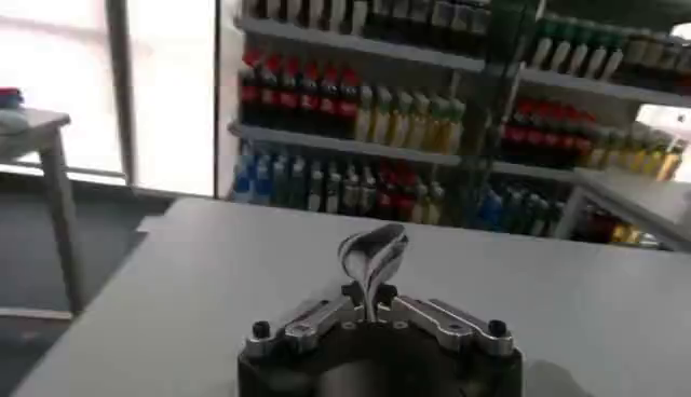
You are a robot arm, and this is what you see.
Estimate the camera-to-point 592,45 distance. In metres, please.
1.33 m
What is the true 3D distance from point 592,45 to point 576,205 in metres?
0.60 m
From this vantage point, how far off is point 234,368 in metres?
0.33 m
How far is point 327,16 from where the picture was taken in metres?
1.22 m
